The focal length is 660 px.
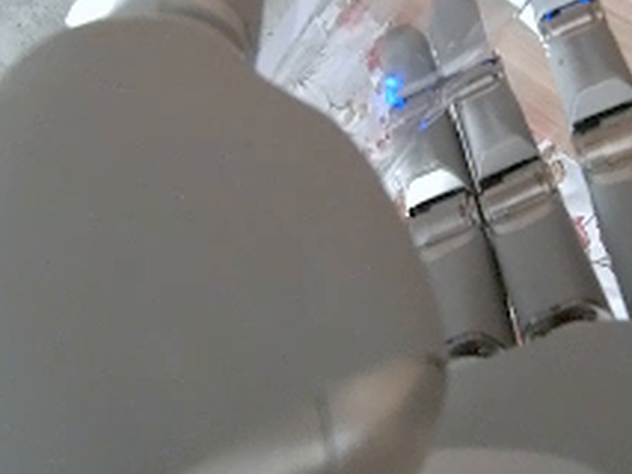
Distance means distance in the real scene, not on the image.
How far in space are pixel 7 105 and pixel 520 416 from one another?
52mm

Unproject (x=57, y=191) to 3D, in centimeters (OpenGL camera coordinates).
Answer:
(-2.0, 0.4, -5.6)

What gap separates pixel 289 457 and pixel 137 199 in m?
0.022

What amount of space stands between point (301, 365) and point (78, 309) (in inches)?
0.65

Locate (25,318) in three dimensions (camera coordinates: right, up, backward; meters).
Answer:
(-0.020, -0.005, -0.052)

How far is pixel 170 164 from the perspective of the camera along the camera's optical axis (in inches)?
2.27

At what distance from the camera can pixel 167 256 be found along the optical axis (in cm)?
5.4

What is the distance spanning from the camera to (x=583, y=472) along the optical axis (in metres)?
0.053

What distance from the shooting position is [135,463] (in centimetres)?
4.7

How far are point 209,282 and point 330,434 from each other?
0.014 m

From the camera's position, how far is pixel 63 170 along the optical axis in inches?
2.25

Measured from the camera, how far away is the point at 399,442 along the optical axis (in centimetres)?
5.1

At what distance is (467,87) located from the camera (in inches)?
5.28

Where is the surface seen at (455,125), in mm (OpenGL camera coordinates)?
(29, 21, -133)

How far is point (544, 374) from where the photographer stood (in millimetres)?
60

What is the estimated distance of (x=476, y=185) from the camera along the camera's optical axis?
122mm
